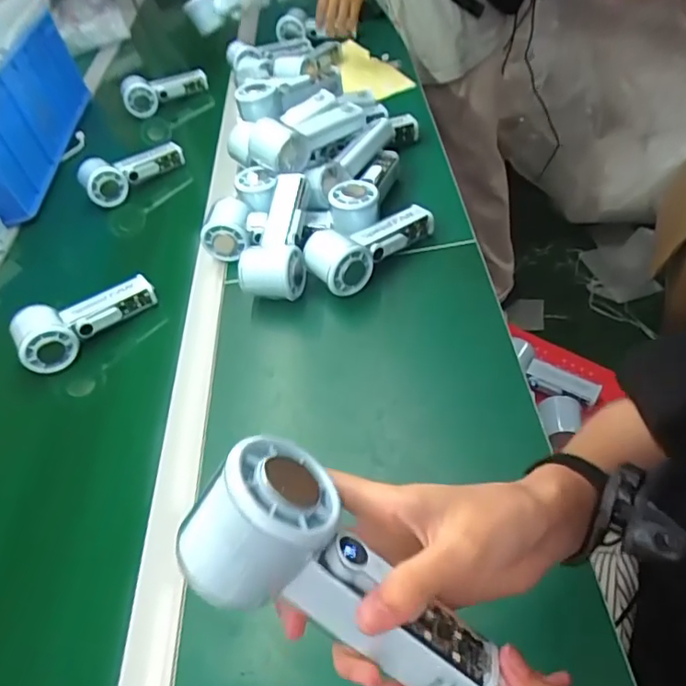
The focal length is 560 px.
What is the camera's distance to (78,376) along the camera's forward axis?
2.157ft

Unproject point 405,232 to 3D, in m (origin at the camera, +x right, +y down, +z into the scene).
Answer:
(0.072, -0.127, 0.640)

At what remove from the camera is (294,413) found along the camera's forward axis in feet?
1.731

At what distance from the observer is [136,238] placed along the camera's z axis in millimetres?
907

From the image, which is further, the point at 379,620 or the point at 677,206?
the point at 677,206

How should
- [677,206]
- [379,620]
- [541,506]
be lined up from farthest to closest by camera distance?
[677,206] → [541,506] → [379,620]

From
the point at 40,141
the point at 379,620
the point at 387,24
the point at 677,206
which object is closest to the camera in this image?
the point at 379,620

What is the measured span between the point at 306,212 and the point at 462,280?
20.5cm

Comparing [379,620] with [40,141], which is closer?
[379,620]

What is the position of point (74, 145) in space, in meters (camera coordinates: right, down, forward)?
(-0.506, -0.371, 1.053)

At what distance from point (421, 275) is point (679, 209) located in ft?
3.926

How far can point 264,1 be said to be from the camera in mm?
1218

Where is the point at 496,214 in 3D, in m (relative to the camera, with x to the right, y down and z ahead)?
(0.377, -0.316, 1.379)

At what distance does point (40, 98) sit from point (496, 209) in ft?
3.244

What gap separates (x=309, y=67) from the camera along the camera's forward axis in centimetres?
99.8

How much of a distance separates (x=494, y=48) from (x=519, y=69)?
0.305 feet

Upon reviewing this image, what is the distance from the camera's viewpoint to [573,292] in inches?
63.25

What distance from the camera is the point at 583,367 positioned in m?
0.849

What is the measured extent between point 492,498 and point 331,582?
3.37 inches

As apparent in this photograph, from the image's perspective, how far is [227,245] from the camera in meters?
0.675

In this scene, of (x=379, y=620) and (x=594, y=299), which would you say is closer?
(x=379, y=620)

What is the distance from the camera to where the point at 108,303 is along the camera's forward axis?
2.144 feet

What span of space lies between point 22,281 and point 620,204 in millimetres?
1550
